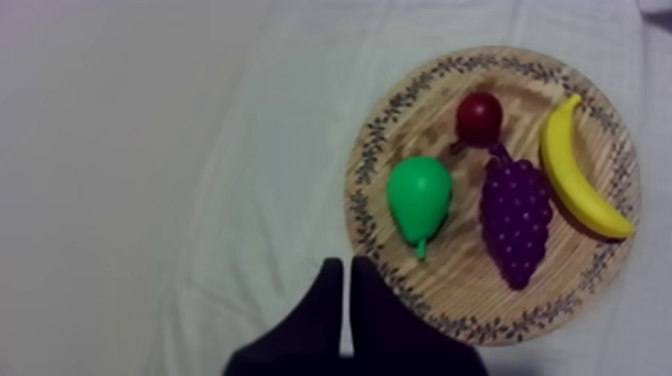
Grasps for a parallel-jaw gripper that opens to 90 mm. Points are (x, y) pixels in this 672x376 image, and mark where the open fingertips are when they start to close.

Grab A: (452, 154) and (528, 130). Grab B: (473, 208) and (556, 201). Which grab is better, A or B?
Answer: B

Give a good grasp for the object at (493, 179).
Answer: [[475, 228], [556, 199]]

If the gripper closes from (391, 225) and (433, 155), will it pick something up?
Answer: Yes

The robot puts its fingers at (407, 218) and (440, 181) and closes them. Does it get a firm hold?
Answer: No

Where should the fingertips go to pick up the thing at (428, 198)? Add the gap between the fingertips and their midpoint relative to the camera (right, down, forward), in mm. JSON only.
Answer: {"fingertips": [[384, 186], [451, 222]], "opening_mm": 82, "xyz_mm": [82, 13, 386]}

